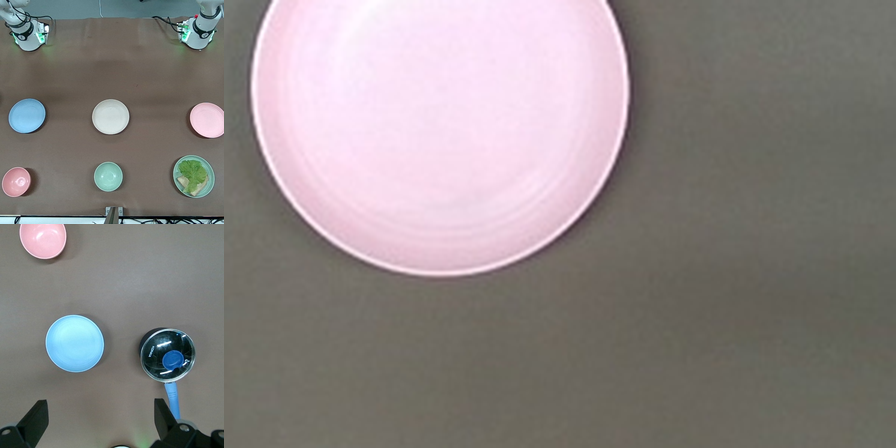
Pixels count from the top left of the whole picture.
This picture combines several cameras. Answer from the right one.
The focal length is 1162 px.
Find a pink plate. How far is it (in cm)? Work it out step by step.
Location: (437, 88)
Edge pixels: (252, 90), (632, 90)
Apparent size = 632 - 252 = 380 px
True size: about 20.3 cm
Depth = focal length * true size / apparent size = 1162 * 20.3 / 380 = 62.1 cm
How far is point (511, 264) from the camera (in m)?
0.65
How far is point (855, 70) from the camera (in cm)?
63.3
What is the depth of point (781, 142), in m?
0.64
